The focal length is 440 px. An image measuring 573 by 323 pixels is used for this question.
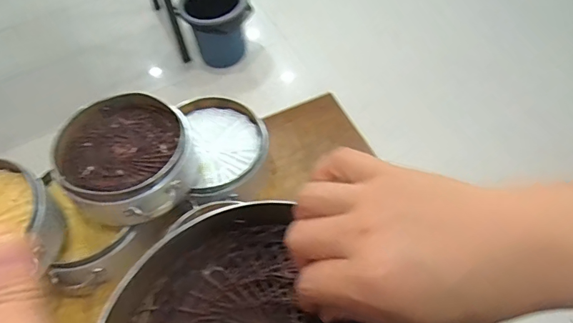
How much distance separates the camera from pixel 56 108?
73.37 inches

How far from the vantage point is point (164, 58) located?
1959 mm

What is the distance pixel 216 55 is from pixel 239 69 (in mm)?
114

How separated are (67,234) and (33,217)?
0.07m

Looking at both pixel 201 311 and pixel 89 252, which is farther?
pixel 89 252

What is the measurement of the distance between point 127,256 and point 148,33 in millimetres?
1580

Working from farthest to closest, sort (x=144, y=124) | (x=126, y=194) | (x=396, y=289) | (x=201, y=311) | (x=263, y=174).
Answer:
(x=263, y=174), (x=144, y=124), (x=126, y=194), (x=201, y=311), (x=396, y=289)

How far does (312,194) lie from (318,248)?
29 millimetres

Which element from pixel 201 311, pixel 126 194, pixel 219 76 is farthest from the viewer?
pixel 219 76

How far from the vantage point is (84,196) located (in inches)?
23.55

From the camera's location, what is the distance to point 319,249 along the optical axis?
223mm

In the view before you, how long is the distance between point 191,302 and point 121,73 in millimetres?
1841

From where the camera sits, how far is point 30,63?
2152 millimetres

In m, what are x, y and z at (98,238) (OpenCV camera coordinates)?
(-0.283, 0.116, 0.663)

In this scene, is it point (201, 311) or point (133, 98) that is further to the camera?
point (133, 98)

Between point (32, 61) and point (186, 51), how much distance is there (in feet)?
2.77

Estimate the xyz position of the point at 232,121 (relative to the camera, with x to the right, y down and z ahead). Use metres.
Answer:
(-0.094, -0.069, 0.767)

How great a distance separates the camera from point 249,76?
1.92 meters

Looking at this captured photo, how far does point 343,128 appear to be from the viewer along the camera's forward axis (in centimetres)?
80.8

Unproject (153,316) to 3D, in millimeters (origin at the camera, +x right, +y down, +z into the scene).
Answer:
(-82, 95, 270)

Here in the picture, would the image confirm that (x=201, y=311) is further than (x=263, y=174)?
No

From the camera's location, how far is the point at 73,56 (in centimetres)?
203.8

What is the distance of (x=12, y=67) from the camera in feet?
7.04
